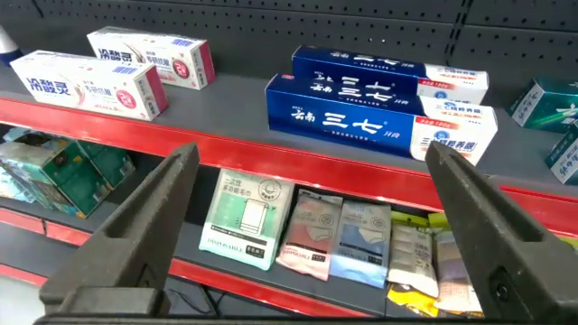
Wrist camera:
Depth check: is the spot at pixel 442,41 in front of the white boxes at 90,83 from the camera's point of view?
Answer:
no
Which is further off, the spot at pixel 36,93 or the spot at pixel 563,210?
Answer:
spot at pixel 36,93
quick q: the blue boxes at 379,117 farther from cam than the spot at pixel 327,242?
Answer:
no
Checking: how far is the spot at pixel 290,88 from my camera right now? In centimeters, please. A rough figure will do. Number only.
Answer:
32
